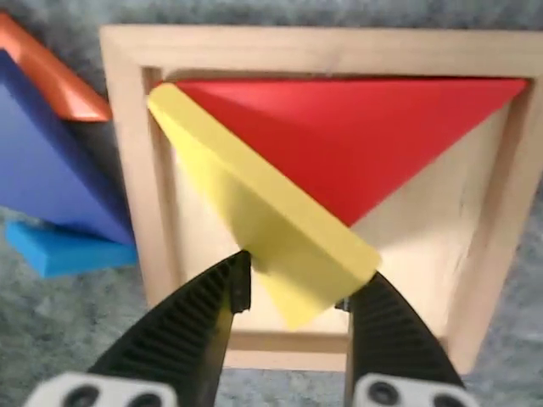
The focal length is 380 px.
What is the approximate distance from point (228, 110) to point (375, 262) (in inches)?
2.24

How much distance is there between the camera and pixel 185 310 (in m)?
0.098

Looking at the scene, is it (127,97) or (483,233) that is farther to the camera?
(483,233)

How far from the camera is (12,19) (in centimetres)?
10.4

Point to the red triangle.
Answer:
(356, 127)

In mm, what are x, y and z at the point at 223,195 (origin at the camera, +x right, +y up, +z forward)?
(-13, 1, 117)

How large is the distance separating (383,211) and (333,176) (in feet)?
0.081

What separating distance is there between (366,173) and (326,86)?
0.097ft

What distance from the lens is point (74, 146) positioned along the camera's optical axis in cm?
11.4

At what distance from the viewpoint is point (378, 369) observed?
0.265 ft

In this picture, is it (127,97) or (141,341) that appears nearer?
(141,341)

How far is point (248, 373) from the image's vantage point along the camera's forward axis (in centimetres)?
17.5

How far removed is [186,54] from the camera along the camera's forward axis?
10.3 cm

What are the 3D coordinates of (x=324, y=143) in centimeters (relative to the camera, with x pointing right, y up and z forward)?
(1.7, 1.6, 11.3)

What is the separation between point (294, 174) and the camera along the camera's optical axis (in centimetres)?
11.8

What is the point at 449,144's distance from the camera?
111mm

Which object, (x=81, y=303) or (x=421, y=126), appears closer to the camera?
(x=421, y=126)

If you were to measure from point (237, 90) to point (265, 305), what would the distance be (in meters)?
0.086
